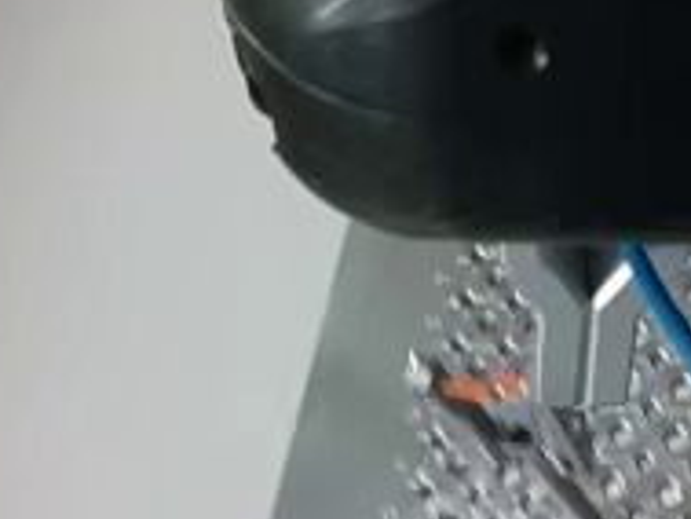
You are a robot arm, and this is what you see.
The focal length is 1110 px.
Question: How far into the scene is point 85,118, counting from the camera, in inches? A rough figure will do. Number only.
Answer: 24

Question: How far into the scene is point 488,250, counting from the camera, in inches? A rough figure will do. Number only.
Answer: 18

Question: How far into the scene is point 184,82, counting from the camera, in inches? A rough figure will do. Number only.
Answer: 23

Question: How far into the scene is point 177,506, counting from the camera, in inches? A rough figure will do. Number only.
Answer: 19

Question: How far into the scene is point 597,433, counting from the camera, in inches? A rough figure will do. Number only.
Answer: 16

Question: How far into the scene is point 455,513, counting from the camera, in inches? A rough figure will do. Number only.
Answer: 16

